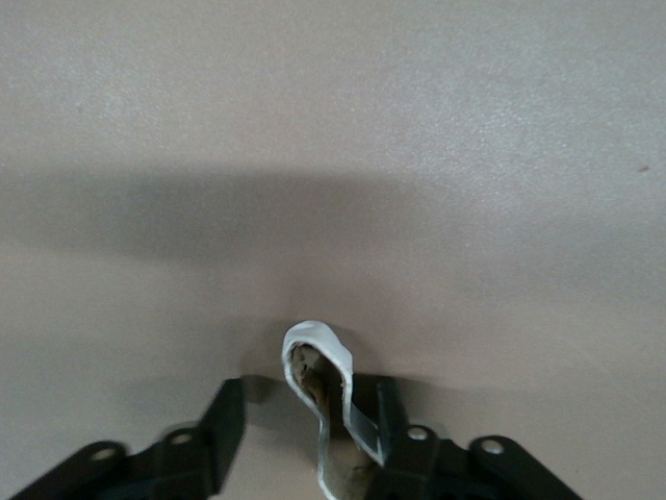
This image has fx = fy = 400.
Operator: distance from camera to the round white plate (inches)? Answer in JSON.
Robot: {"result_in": null}
